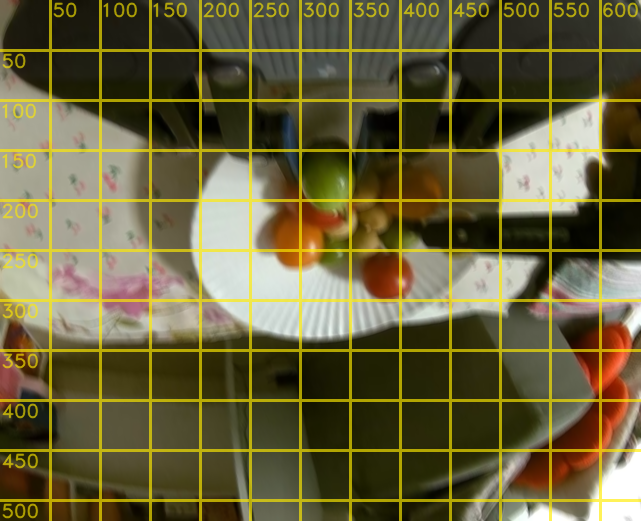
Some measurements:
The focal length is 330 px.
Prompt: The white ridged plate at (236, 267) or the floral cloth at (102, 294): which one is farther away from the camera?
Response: floral cloth

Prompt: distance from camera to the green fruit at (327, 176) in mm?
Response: 129

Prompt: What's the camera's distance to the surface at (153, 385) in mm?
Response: 1007

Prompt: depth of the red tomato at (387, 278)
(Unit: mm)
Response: 236

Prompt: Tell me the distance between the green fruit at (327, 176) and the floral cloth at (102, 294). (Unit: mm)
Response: 247

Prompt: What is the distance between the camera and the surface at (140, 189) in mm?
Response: 200

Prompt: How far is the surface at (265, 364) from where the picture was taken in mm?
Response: 1079

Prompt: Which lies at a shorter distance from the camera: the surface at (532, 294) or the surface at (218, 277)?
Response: surface at (218, 277)

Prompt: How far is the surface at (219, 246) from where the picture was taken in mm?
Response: 197

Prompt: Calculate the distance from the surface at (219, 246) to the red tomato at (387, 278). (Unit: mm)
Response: 119

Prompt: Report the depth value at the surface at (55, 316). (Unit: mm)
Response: 254

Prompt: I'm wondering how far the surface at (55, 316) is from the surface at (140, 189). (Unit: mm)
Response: 189

